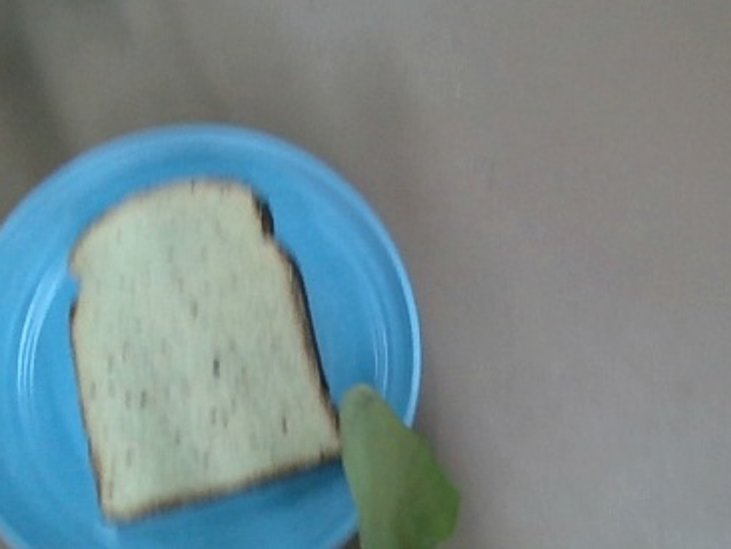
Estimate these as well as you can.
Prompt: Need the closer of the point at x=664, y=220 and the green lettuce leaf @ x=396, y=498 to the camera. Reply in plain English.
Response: That would be the green lettuce leaf @ x=396, y=498.

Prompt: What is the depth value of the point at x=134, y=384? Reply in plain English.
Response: Somewhere near 323 mm.

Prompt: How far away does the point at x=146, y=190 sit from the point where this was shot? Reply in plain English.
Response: Depth: 347 mm.

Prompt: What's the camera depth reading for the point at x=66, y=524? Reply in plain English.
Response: Somewhere near 328 mm.

